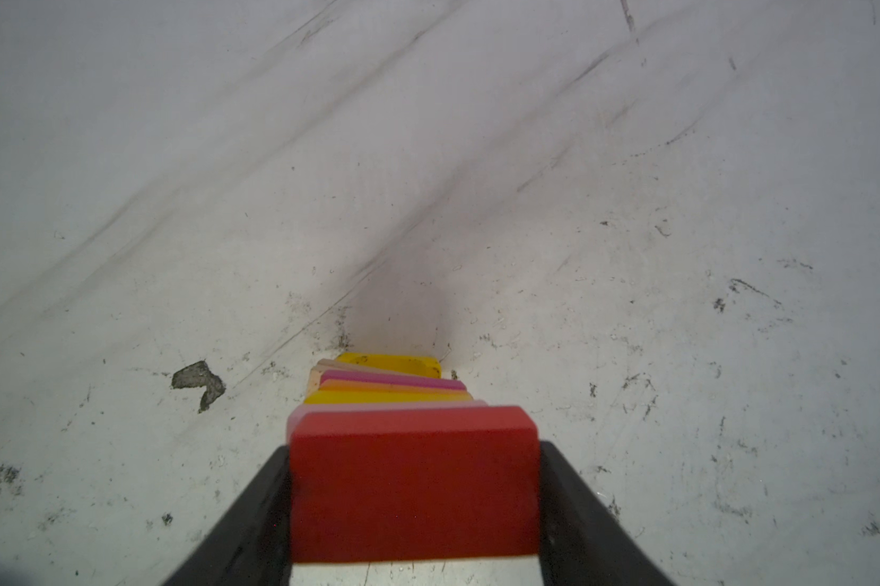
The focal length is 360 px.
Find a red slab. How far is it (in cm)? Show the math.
Position in the image: (409, 483)
Edge pixels: (291, 489), (538, 480)
Size in the image = sqrt((538 - 291)^2 + (489 - 480)^2) = 247 px
Real size: about 5.7 cm
Depth = focal length * real size / size in the image = 360 * 5.7 / 247 = 8.3 cm
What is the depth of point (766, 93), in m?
0.240
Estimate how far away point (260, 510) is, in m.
0.071
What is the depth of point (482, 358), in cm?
21.8
